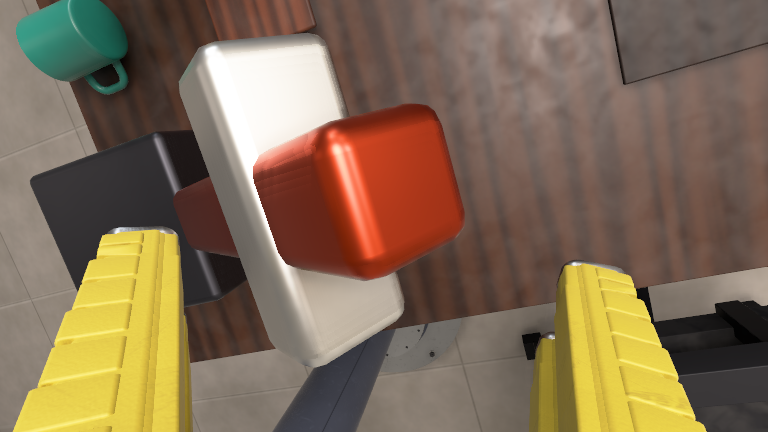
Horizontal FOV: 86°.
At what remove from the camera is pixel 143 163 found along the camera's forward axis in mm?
360

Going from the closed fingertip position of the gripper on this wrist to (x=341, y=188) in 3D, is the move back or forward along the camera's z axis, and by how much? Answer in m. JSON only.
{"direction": "back", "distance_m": 0.029}

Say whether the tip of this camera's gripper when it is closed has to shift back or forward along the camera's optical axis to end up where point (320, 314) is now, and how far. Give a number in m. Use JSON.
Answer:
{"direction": "forward", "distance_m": 0.029}

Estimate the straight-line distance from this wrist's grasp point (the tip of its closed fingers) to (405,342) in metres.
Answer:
1.251

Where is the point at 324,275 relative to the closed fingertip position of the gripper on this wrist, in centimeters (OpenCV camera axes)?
(-2.1, -0.3, 3.0)

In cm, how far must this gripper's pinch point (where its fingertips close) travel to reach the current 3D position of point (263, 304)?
6.8

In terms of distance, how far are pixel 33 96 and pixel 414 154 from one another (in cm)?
204.8

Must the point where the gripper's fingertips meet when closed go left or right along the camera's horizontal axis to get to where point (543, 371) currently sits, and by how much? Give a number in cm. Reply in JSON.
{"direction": "right", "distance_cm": 5.5}

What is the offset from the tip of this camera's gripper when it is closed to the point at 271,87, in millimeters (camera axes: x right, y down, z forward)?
(-40, -79, 20)

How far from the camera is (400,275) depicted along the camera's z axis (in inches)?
23.30

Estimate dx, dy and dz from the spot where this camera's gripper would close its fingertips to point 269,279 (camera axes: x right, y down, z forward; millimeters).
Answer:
(-42, -2, 26)

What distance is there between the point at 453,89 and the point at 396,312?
38.9cm

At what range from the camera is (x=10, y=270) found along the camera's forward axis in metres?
1.837

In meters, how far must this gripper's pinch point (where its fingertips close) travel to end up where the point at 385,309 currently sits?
0.050

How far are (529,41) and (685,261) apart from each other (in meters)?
0.327

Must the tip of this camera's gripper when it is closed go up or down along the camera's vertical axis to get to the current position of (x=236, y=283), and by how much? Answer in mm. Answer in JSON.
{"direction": "down", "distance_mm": 37}

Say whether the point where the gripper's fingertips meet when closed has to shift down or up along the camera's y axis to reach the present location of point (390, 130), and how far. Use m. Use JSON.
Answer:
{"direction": "up", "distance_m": 0.054}

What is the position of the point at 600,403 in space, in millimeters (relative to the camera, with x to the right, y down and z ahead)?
(42, 37, 81)

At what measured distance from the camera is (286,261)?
0.536ft

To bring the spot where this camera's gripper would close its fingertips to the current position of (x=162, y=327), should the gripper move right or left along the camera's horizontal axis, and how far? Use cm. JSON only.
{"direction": "left", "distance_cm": 4.3}
